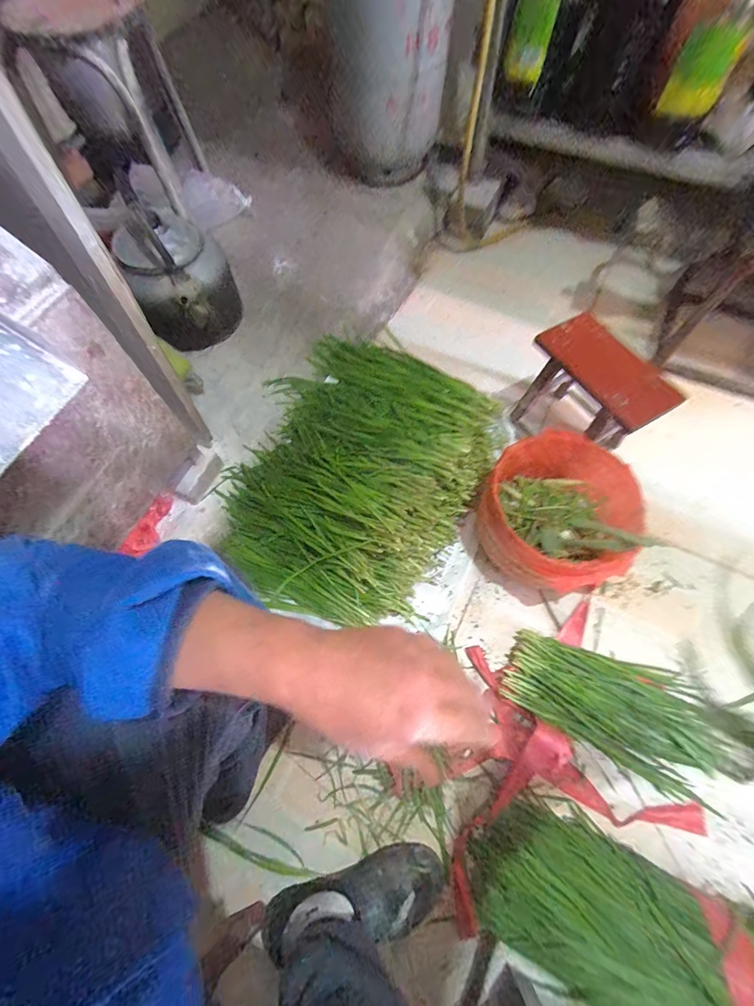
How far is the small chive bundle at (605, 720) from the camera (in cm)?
74.4
